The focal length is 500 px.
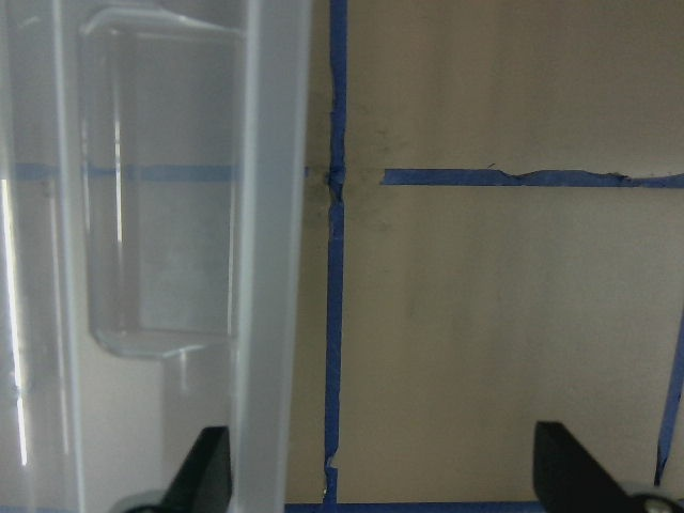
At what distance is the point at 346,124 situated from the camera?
298mm

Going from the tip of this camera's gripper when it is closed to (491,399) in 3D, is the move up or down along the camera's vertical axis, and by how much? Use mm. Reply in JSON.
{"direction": "down", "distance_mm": 41}

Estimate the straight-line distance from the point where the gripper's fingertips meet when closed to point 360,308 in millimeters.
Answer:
166

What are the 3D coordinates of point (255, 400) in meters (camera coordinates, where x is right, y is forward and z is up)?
(-0.060, 0.337, -0.097)

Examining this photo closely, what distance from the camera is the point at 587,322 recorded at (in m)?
0.332

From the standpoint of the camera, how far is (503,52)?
0.956ft

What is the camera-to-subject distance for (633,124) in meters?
0.303

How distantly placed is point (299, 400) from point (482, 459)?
0.450 ft

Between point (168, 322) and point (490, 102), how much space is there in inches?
9.60

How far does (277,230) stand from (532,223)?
0.162 meters

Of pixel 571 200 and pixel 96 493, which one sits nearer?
pixel 571 200

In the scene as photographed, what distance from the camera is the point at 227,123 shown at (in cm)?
29.6

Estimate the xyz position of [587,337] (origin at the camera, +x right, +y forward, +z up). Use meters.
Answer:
(0.163, 0.334, -0.054)

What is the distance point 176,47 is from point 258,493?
0.298m

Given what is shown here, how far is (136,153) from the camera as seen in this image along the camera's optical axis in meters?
0.298

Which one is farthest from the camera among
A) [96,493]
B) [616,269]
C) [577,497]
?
[96,493]

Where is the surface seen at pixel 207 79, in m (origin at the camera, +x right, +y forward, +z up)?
(-0.079, 0.290, 0.103)

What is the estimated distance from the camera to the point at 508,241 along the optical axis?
1.042 ft

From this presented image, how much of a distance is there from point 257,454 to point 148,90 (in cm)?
24.8

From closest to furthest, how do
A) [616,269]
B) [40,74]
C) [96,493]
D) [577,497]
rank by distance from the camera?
[577,497]
[40,74]
[616,269]
[96,493]

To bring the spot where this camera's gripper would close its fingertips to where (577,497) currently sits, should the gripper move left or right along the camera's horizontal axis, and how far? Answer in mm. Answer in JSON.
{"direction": "right", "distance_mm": 44}

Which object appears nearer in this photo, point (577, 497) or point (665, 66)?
point (577, 497)

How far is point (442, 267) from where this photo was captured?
1.051 ft

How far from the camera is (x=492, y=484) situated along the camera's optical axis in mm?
358

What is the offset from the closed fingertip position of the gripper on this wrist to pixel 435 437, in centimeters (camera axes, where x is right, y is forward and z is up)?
(5.2, 18.7, -6.9)

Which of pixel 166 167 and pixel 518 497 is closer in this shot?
pixel 166 167

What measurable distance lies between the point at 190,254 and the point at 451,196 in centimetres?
16.7
